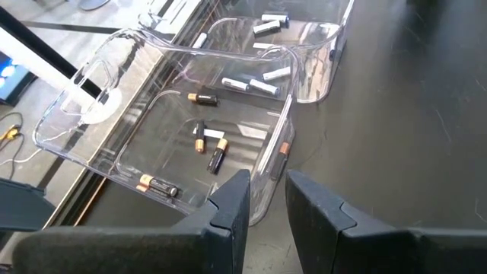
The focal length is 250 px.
(1) From the camera's view, the copper-topped black battery located at [202, 99] is on which side of the white battery located at [283, 72]: left or right?
Solution: left
(2) Suppose someone rolled the white battery located at [283, 72] directly at the copper-topped black battery located at [202, 99]. Would it head toward the left or right of the photo?
Solution: left
(3) Sweeping a ruler's edge top-to-bottom across the picture, which object does it meet first, the black-and-copper battery located at [217, 157] or the copper-topped black battery located at [202, 99]?
Solution: the copper-topped black battery
